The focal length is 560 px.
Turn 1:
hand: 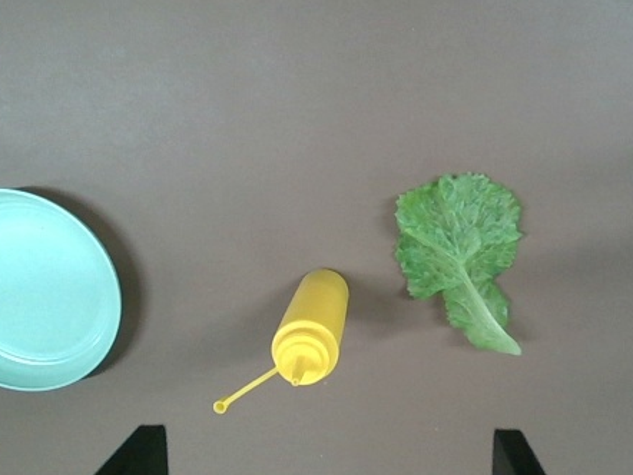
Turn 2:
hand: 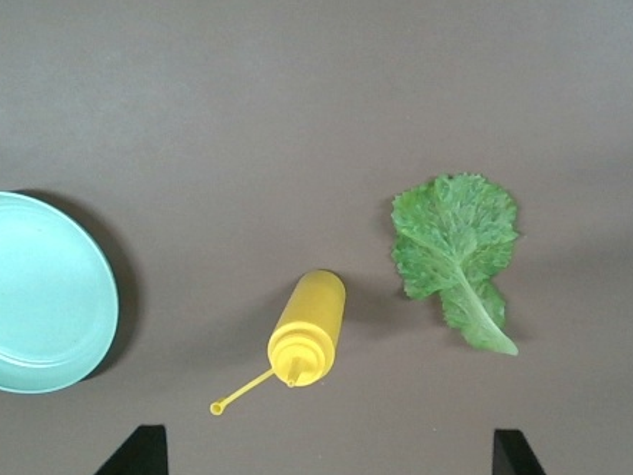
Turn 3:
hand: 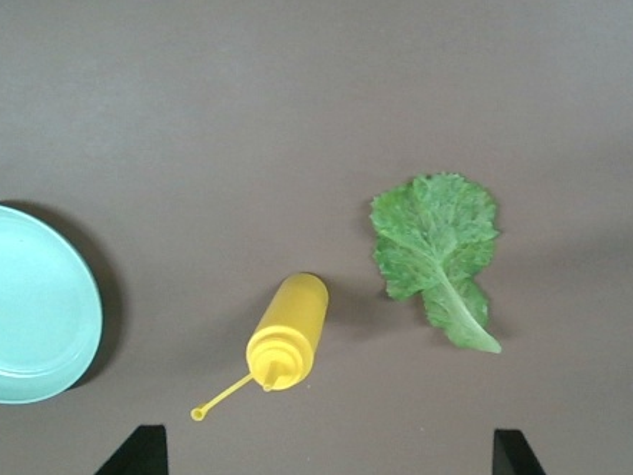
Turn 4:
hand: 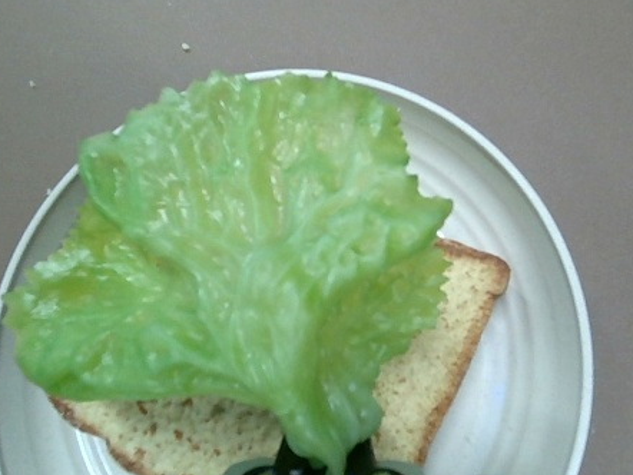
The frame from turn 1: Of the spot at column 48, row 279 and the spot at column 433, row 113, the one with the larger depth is the spot at column 48, row 279.
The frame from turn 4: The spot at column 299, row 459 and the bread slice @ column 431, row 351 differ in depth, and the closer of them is the spot at column 299, row 459.
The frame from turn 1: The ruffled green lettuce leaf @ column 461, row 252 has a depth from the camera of 0.478 meters.
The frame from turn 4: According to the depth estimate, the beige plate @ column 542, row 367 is 0.178 meters from the camera.
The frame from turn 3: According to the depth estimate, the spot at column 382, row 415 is 0.549 meters from the camera.
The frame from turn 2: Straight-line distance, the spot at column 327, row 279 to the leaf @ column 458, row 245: 0.121 meters.
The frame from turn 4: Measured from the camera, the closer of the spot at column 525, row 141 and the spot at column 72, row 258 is the spot at column 72, row 258.
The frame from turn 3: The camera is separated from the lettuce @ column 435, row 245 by 0.481 meters.
